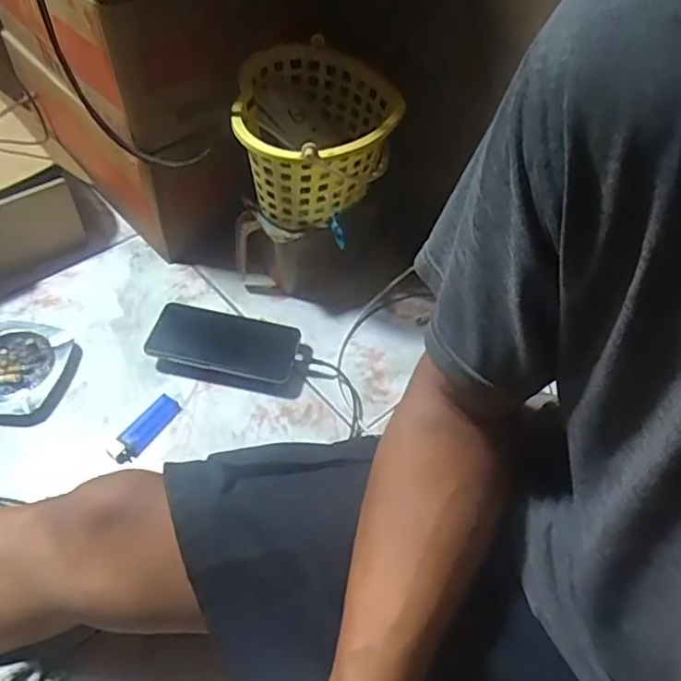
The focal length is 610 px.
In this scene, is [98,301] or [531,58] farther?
[98,301]

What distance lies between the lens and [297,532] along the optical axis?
16.97 inches

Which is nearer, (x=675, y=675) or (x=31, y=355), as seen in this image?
(x=675, y=675)

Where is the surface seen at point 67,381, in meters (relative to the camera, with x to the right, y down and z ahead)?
(-0.282, 0.043, 0.637)

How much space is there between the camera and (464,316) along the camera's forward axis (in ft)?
1.105

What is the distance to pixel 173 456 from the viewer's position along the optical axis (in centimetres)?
60.7

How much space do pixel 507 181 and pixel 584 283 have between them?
0.179 feet

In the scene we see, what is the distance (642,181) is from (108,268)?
66.1cm

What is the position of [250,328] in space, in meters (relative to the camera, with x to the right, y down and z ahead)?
(-0.098, -0.013, 0.671)

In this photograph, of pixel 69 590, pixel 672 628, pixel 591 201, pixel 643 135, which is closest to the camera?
pixel 643 135

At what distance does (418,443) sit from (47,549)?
0.896 ft

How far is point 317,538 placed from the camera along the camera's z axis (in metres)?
0.433

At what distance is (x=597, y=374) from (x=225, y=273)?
1.831 feet

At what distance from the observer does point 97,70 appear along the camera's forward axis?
26.92 inches

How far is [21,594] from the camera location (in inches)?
17.07

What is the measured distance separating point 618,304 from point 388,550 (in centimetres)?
20.5

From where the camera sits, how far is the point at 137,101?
54.6 cm

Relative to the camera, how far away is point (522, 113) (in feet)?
0.804

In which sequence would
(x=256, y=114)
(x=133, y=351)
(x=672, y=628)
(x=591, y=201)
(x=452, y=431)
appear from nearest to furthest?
(x=591, y=201)
(x=672, y=628)
(x=452, y=431)
(x=256, y=114)
(x=133, y=351)

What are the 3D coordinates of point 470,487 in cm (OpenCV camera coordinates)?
(8.1, 9.2, 38.4)

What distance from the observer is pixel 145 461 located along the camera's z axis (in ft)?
1.969

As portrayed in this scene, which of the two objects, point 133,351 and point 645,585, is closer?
point 645,585

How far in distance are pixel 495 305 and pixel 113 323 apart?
0.509 m
